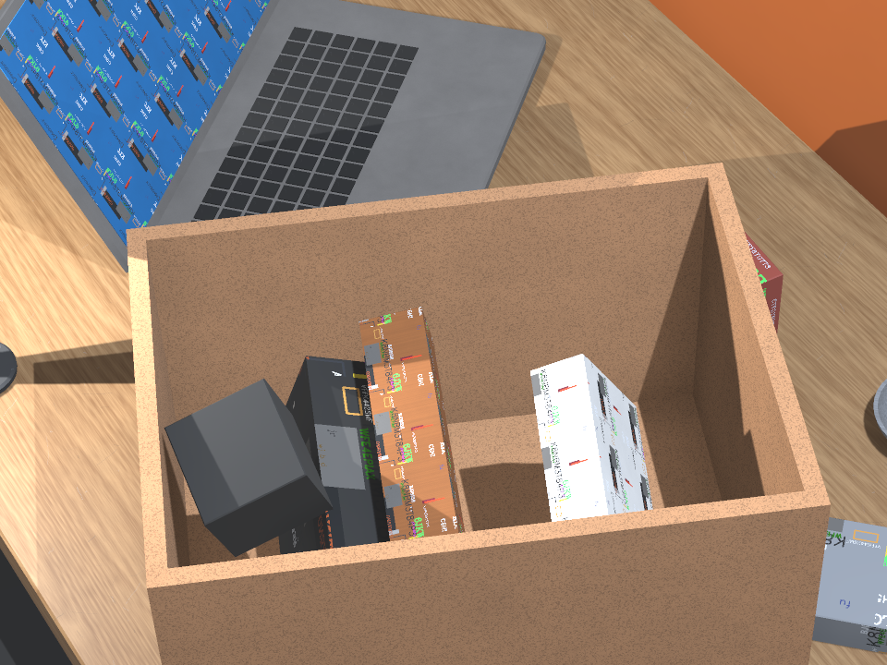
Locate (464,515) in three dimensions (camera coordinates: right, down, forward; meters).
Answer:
(0.015, 0.129, 1.674)

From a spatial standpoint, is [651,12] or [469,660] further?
[651,12]

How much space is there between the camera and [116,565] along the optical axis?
1657mm

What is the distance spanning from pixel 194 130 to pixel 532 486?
17.75 inches

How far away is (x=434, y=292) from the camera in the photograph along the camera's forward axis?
1.634 meters

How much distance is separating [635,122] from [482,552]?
2.183 ft

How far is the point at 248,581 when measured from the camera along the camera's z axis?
1.373 m

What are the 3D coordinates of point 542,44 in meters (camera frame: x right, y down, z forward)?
(0.084, -0.243, 2.015)

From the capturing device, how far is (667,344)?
1.704m

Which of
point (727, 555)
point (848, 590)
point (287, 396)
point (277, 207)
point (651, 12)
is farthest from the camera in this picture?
point (651, 12)

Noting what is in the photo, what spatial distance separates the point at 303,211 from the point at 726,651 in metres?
0.398

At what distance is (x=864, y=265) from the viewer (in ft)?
6.031

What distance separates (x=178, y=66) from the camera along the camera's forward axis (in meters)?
1.926

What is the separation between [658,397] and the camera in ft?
5.720

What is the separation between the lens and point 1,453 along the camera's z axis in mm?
1731

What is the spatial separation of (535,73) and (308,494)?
0.642m

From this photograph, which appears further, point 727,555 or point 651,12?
point 651,12
